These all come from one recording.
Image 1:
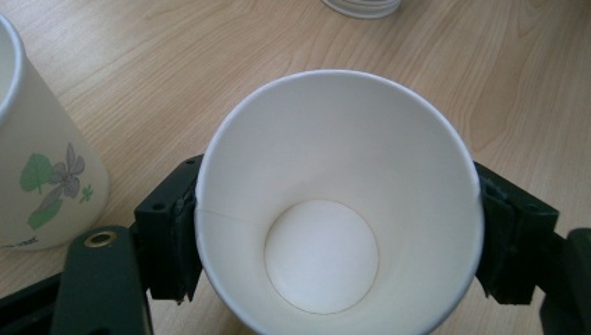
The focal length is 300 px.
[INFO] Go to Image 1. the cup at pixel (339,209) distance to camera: 13.0 cm
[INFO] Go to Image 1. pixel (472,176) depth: 7.9 cm
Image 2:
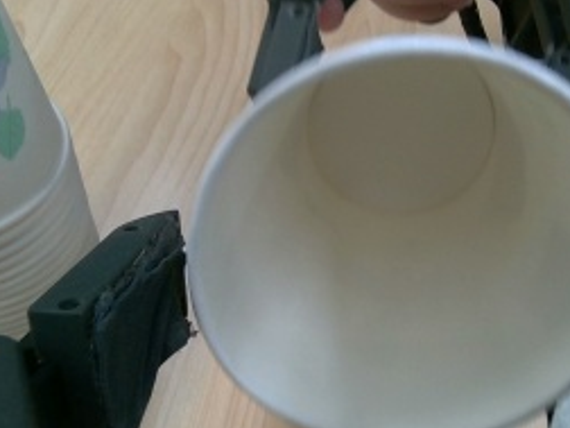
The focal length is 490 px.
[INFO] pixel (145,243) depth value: 8.4 cm
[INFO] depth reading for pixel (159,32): 35.6 cm
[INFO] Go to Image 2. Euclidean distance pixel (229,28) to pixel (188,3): 4.0 cm
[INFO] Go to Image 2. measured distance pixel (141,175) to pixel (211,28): 14.5 cm
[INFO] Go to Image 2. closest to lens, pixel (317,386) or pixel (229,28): pixel (317,386)
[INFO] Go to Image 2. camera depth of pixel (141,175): 28.1 cm
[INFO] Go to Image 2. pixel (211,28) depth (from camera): 36.7 cm
